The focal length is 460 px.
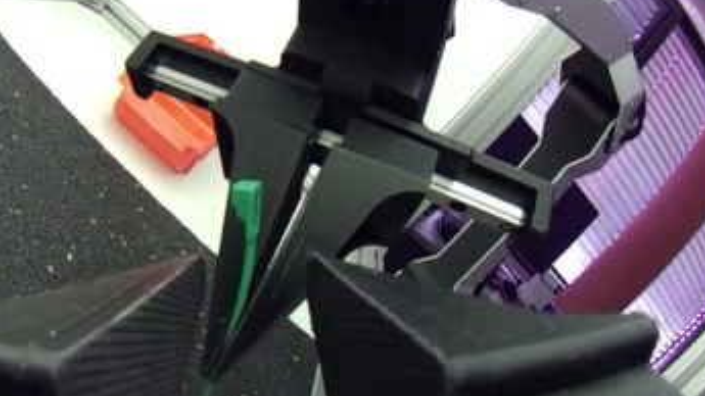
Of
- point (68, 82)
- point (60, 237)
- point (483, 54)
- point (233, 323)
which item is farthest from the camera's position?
point (483, 54)

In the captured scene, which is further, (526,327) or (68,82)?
(68,82)

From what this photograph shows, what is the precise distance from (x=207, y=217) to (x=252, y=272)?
0.461m

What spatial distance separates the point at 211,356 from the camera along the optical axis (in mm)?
121

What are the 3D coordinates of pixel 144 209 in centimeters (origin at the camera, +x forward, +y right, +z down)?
(45.3, -21.8, 1.5)

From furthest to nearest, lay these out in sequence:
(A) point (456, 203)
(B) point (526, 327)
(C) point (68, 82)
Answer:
(C) point (68, 82) → (A) point (456, 203) → (B) point (526, 327)

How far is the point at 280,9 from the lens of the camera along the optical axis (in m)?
0.780

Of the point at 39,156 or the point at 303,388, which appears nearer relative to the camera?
the point at 39,156

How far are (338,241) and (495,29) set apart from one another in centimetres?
76.8

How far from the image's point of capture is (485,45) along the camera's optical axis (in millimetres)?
788

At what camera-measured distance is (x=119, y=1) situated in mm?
764

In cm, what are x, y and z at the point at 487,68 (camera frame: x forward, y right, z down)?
(80.1, 25.4, -22.7)

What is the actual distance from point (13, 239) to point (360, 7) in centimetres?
31.9

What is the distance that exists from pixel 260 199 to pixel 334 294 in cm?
5.2

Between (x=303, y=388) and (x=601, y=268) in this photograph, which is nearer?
(x=303, y=388)

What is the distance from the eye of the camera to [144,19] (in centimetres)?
79.0

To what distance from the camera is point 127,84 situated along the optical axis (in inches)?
19.62

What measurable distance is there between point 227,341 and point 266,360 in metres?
0.343

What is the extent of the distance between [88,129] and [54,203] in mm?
169

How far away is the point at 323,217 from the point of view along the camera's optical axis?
13.1cm

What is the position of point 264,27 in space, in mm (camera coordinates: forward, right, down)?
(791, -154, -310)

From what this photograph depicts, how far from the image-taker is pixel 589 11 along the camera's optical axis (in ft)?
0.892

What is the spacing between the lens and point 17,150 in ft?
1.136
